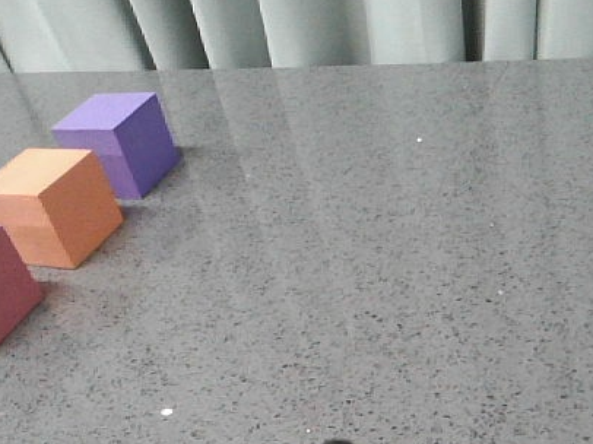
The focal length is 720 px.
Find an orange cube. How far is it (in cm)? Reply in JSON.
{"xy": [51, 199], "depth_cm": 47.1}
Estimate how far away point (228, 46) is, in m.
0.751
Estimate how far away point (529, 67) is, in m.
0.596
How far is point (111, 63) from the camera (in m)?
0.807
